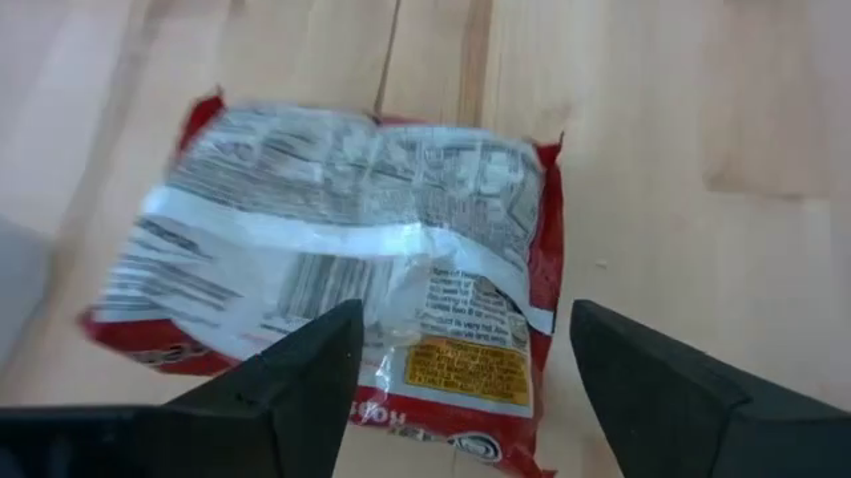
**Question:** Given the gripper's current pointing direction, how far ahead of the fingertips is the red-and-white Maruchan packet located at (321,206)?
A. 2.6 cm
B. 1.4 cm
**Answer:** A. 2.6 cm

**Question:** What left-right and up-down translation of the end effector aligns it with the red-and-white Maruchan packet located at (321,206), leaving depth alone?
A. 4.2 cm left; 2.2 cm down
B. 4.2 cm right; 2.2 cm up
C. 4.2 cm left; 2.2 cm up
D. 4.2 cm right; 2.2 cm down
**Answer:** C. 4.2 cm left; 2.2 cm up

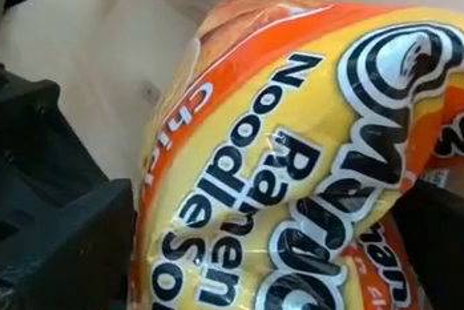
**Question:** What left-right and up-down translation of the end effector aligns it with the packet located at (333,97), leaving depth alone?
A. 0.6 cm right; 3.5 cm down
B. 0.6 cm right; 3.5 cm up
**Answer:** B. 0.6 cm right; 3.5 cm up

